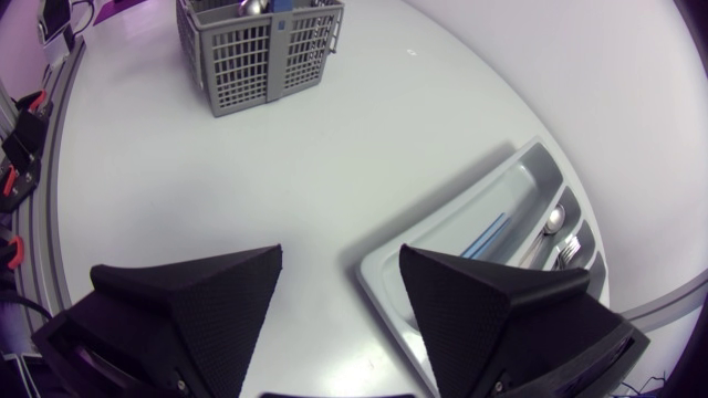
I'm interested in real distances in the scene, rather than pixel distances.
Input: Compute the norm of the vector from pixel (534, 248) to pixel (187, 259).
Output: 15.9 in
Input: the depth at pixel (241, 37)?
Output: 7.1 in
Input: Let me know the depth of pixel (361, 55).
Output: 14.6 in
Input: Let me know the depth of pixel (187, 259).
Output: 7.0 in
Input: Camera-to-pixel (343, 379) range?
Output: 6.3 in
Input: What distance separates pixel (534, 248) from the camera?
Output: 10.4 in
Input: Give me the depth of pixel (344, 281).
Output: 8.0 in
